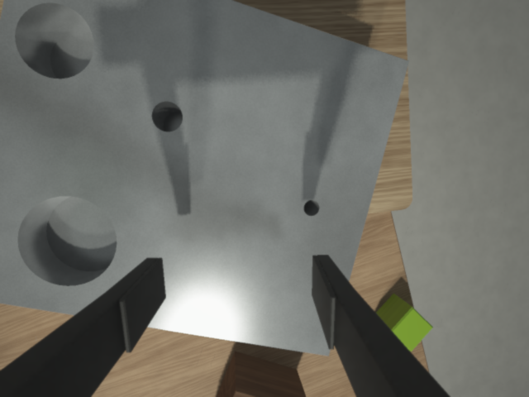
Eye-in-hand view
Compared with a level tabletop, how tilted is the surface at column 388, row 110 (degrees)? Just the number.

0

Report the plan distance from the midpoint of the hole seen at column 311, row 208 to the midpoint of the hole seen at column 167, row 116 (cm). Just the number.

9.4

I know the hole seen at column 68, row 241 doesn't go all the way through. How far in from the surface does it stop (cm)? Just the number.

2.2

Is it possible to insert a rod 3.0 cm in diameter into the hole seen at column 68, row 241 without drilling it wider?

Yes

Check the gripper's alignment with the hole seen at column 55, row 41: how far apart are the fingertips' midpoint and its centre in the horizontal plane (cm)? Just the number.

13.8

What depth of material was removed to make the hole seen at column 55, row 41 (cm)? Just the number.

2.6

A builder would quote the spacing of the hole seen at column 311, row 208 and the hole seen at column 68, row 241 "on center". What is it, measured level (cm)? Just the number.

13.3

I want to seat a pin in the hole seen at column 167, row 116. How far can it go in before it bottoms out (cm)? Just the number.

2.5

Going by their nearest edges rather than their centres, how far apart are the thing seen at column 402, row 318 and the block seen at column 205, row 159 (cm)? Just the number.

7.6

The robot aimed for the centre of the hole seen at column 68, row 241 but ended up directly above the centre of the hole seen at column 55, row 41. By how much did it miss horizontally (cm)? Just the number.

10.1

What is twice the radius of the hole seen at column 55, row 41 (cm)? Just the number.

3.6

